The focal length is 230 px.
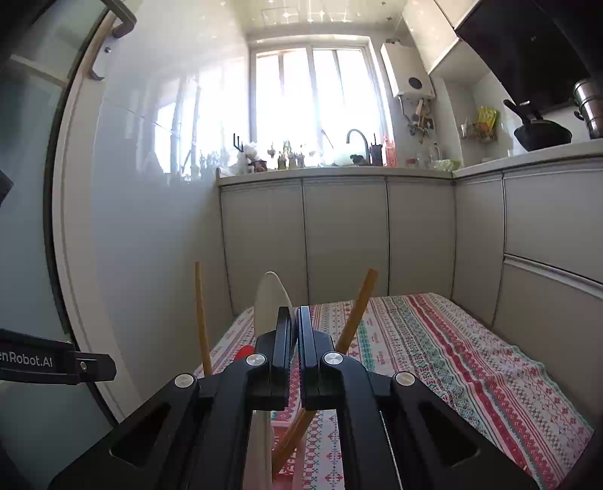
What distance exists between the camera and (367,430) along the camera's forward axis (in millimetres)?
44

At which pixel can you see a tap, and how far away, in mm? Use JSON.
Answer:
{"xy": [366, 150], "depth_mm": 1373}

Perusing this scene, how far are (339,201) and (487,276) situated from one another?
78.2cm

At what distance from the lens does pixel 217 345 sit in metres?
0.439

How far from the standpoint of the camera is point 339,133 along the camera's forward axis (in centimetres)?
160.2

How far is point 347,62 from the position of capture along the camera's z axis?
1.492 meters

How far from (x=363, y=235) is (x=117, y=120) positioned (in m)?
1.047

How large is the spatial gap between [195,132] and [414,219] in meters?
1.076

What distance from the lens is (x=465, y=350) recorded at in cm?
32.3

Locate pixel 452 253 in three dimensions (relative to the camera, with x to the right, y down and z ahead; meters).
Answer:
(0.846, -0.007, 1.028)

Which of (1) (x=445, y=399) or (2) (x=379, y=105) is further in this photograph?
(2) (x=379, y=105)

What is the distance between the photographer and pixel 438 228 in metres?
1.015

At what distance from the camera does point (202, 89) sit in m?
0.801

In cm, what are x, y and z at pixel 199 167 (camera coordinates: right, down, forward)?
(-39.3, -36.1, 85.8)

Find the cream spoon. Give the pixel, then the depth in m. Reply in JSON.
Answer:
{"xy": [270, 301], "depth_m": 0.133}

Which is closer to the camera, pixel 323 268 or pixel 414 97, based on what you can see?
pixel 323 268

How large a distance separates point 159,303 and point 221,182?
68.5cm

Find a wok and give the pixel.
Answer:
[543, 134]

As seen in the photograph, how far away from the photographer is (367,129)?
1.577 meters

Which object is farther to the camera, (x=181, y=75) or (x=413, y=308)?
(x=181, y=75)
